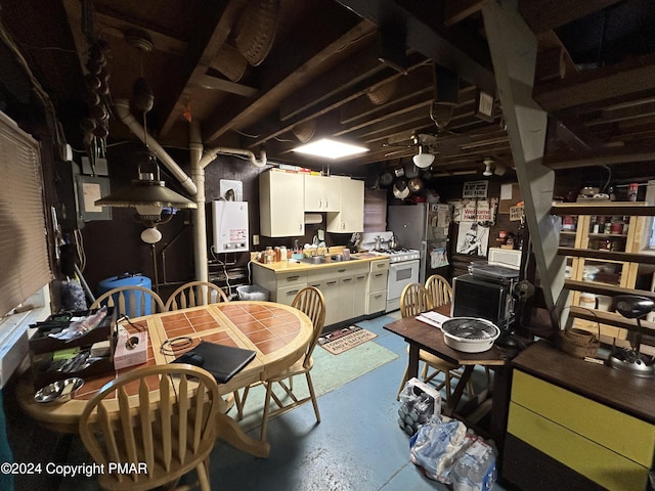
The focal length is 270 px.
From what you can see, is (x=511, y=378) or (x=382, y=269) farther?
(x=382, y=269)

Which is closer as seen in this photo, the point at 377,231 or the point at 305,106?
the point at 305,106

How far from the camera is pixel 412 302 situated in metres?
2.37

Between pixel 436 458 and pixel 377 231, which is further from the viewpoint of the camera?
pixel 377 231

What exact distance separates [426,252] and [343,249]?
1.33 metres

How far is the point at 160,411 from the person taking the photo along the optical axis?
113 cm

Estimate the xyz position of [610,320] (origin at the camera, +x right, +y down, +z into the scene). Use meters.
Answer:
(1.52, 0.40, 1.46)

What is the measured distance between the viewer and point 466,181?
476cm

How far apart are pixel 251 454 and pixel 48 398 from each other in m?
1.12

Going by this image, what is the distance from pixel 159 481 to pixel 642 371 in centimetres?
223

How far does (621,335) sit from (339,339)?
10.3 feet

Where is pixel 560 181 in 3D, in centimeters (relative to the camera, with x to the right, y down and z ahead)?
(306, -84, 359)

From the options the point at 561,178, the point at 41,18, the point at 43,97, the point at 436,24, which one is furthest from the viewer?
the point at 561,178

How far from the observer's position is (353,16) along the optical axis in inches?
41.4

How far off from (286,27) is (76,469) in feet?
8.33

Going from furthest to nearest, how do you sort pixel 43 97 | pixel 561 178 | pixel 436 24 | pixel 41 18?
1. pixel 561 178
2. pixel 43 97
3. pixel 41 18
4. pixel 436 24

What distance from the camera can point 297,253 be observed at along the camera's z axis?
379cm

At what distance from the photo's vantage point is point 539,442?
138 centimetres

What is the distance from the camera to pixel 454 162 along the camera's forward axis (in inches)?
149

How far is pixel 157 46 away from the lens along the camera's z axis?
4.48ft

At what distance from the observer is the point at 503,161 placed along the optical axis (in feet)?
11.6

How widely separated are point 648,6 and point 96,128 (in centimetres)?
288

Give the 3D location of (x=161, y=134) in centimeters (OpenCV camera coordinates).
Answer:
(-155, -104, 255)
